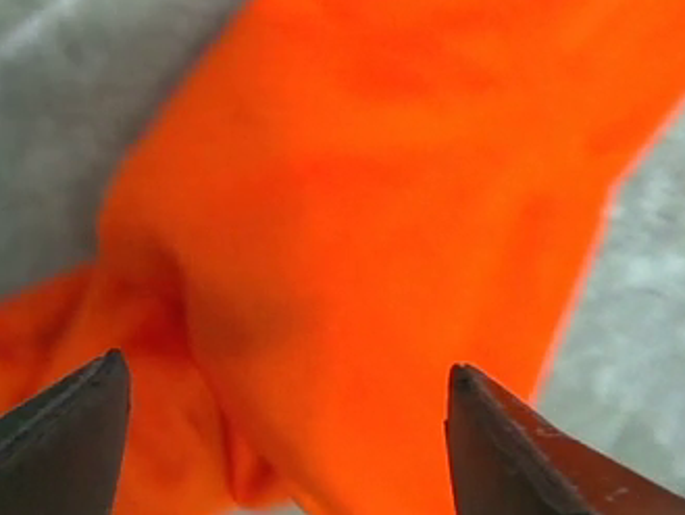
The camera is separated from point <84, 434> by 0.121 metres.
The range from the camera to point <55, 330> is 0.210 metres.
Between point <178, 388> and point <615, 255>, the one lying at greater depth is point <615, 255>.
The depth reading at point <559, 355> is 0.363 metres.
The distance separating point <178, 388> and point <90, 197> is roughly 0.057 metres.
